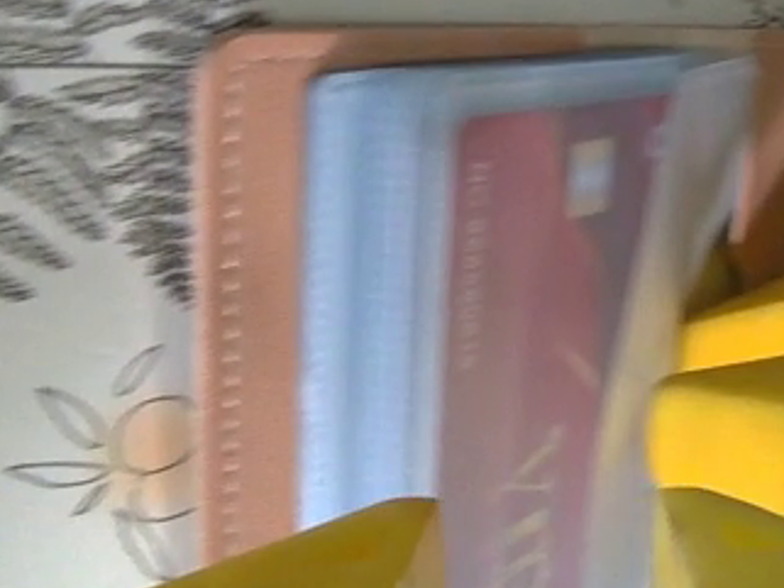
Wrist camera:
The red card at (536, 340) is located 4.2 centimeters from the end effector's fingertips.
